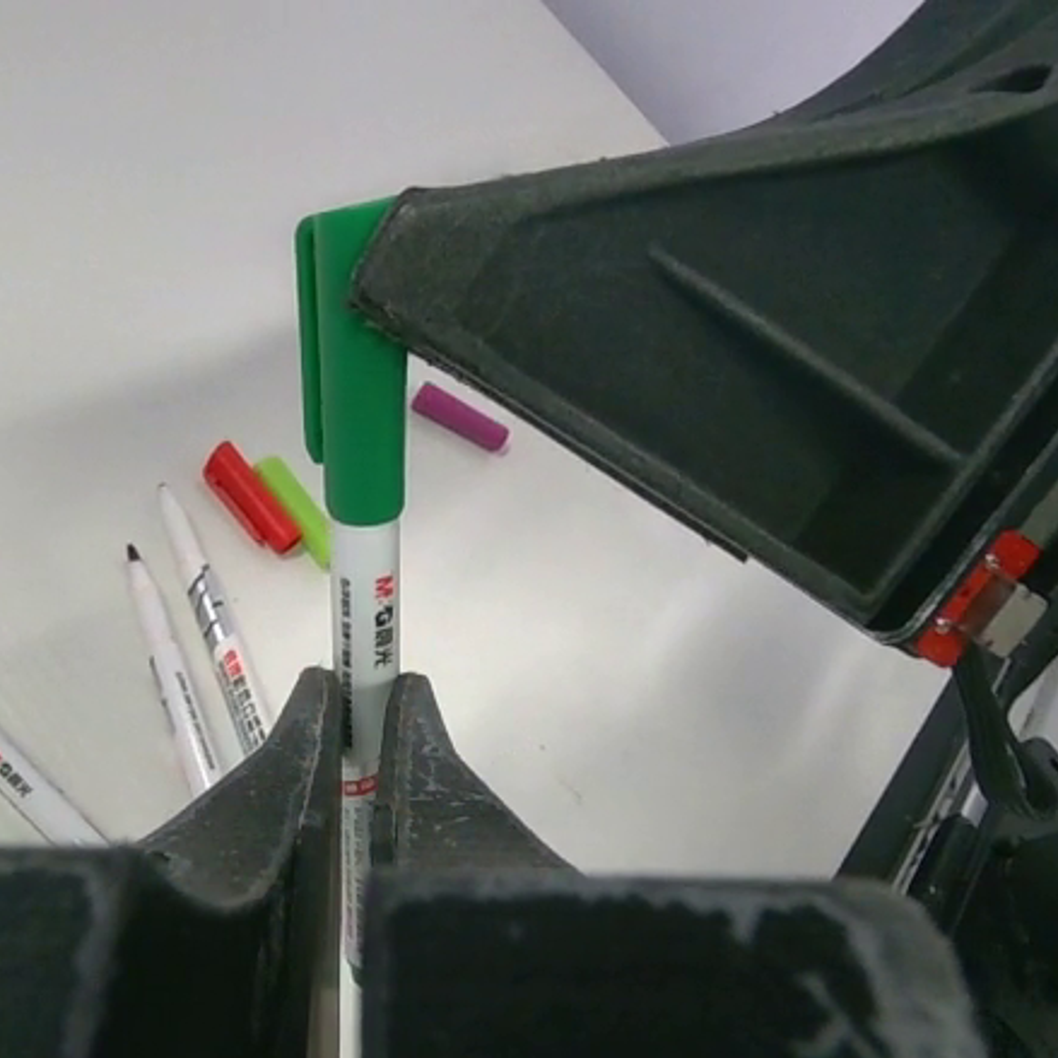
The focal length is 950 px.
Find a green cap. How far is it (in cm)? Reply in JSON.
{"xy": [350, 362], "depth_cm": 12.5}
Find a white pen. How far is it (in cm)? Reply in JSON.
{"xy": [1, 760], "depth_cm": 24.0}
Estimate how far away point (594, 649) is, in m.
0.363
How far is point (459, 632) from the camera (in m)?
0.336
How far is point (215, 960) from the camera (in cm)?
6.0
